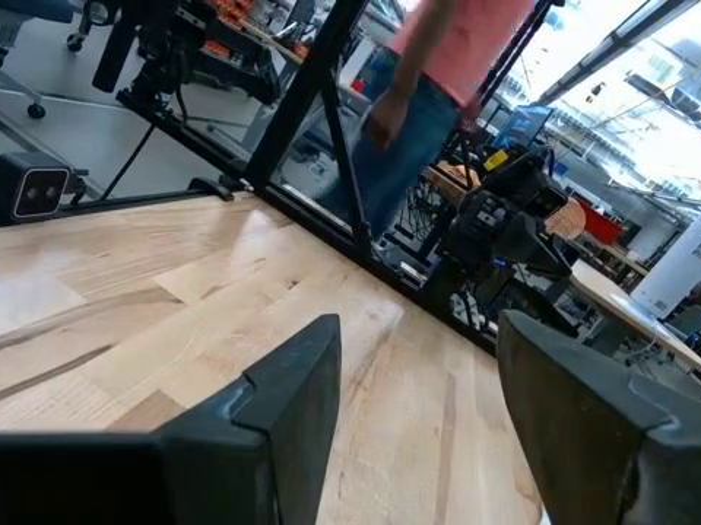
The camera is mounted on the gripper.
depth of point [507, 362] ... 10 centimeters
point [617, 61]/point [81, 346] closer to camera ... point [81, 346]
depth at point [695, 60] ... 432 centimeters
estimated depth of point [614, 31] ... 441 centimeters
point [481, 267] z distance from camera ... 74 centimeters
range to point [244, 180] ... 78 centimeters
